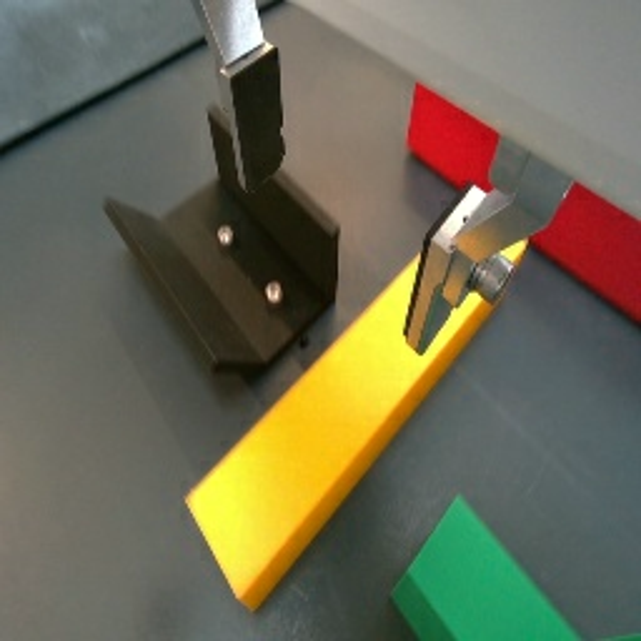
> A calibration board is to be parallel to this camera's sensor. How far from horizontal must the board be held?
35°
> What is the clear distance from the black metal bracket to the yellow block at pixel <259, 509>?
30 mm
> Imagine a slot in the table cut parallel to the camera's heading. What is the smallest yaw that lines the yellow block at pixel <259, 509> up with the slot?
48°
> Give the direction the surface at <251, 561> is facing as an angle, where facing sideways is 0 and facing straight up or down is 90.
89°
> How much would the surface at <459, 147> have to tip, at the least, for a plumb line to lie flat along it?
1°
